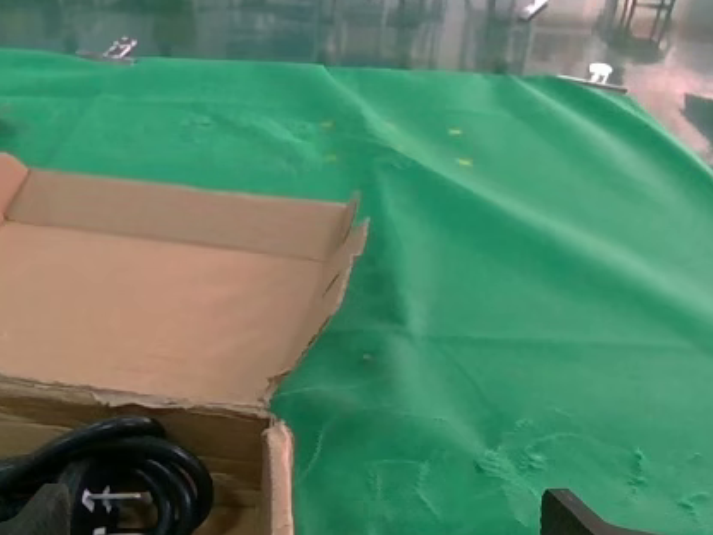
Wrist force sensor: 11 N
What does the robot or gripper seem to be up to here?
It seems to be packing or unpacking a black cable and a cardboard box.
Next: pixel [676, 108] or the open lid at [76, 304], which is closer to the camera? Use a full sentence.
Comparing how far pixel [676, 108] and the open lid at [76, 304] are from the camera, the nearer is the open lid at [76, 304].
Please tell me the depth of the moulded plug at [101, 510] as seen from the camera. Use a full sentence.
The moulded plug at [101, 510] sits 245 mm from the camera.
So how far away from us is pixel [364, 472] in this picture? Use a full sentence.
The estimated depth of pixel [364, 472] from the camera is 290 mm.
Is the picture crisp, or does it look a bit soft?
A bit soft
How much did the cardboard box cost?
I can't tell the box's price from the photo.
Depth of pixel [463, 386] from the viewer? Use a full sentence.
Pixel [463, 386] has a depth from the camera of 336 mm.
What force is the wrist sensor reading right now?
11 N
